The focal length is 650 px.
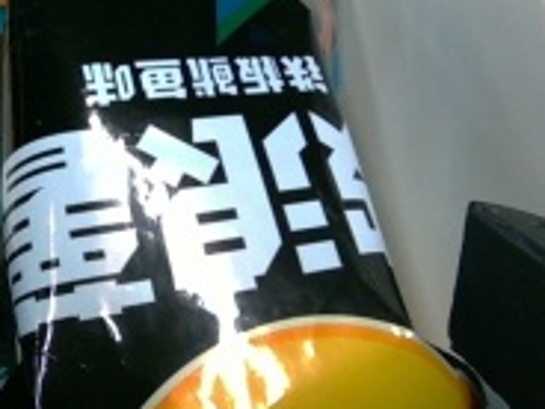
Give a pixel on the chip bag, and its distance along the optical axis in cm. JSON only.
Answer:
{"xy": [137, 137], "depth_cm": 7.9}

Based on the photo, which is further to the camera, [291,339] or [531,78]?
[531,78]

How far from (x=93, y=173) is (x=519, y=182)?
124 millimetres

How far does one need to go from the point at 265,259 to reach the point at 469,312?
0.122 ft

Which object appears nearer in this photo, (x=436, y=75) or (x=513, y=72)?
(x=513, y=72)

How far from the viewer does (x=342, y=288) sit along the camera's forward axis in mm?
78

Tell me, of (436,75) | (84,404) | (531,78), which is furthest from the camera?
(436,75)

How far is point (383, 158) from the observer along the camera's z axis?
0.21 m

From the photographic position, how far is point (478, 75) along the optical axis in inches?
6.86

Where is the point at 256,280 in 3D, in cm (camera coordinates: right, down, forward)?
(-0.2, 0.9, 7.6)

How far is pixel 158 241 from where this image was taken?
7.5cm

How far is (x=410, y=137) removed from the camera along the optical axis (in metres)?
0.20

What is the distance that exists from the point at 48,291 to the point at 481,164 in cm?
13.5

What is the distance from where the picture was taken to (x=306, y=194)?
8.2 cm

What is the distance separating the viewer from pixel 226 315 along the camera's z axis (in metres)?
0.07

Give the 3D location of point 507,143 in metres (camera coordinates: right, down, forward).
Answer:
(0.057, -0.015, 0.170)

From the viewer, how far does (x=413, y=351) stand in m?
0.08
